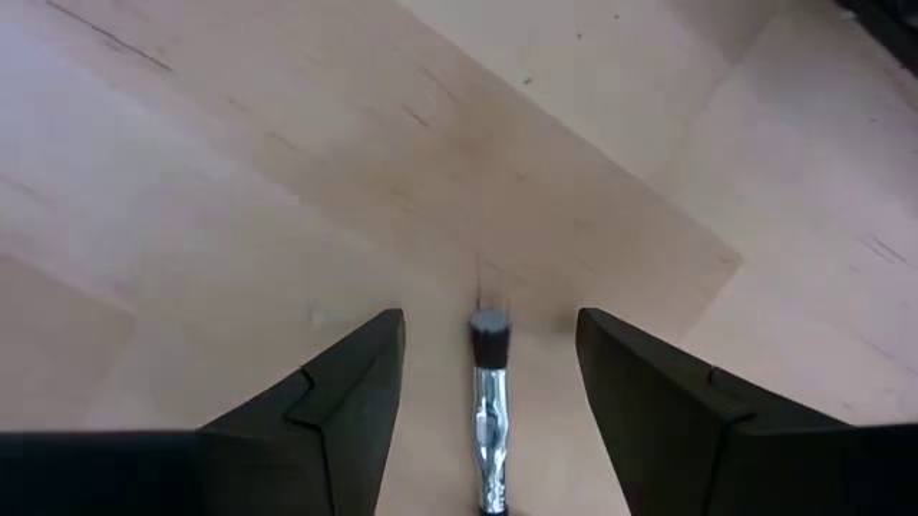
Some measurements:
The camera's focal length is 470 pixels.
For the TCP to reach the silver ferrule at column 492, row 416, what translation is needed in the TCP frame?
A) 0 cm to the left, 3 cm up, 0 cm forward B) 0 cm to the left, 3 cm down, 0 cm forward
Answer: B)
